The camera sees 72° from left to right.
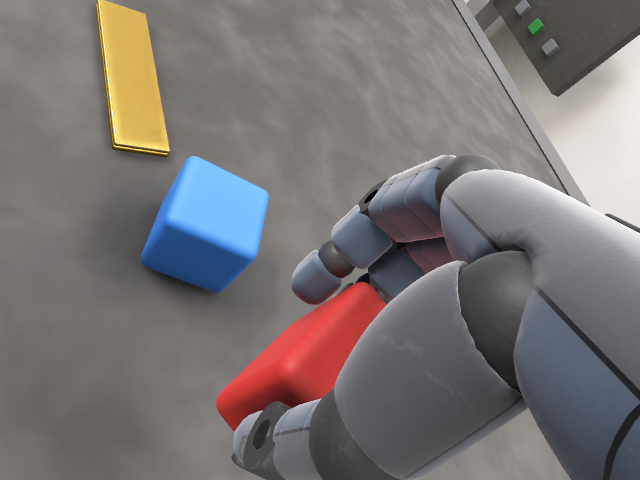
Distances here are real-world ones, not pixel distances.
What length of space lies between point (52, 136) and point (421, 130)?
0.386 metres

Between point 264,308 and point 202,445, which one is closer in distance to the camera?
point 202,445

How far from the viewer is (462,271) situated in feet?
0.256

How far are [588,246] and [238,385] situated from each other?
0.107 meters

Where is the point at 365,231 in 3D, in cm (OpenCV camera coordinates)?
(1.5, -0.3, 15.0)

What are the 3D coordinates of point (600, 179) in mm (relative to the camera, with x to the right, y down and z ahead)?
(1267, -273, 1998)

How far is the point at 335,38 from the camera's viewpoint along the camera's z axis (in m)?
0.510

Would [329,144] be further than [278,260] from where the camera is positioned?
Yes

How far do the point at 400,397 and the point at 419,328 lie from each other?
0.47 inches

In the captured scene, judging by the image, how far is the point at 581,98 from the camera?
2071 mm

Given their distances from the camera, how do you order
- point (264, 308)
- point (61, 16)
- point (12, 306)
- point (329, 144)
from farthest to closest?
point (329, 144)
point (61, 16)
point (264, 308)
point (12, 306)

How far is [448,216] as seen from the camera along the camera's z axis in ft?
0.318

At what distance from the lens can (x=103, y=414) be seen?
19.8 cm

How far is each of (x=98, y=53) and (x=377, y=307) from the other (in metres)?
0.272

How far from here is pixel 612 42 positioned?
1.762m

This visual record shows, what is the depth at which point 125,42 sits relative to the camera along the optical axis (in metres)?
0.307

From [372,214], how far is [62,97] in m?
0.225

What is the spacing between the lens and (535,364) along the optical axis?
0.058m

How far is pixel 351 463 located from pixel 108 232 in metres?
0.206

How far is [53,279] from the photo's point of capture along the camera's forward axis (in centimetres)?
21.4

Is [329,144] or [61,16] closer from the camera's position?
[61,16]

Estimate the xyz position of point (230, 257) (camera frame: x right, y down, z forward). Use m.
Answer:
(-0.046, 0.009, 0.226)

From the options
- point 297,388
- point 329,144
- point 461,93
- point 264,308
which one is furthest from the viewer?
point 461,93
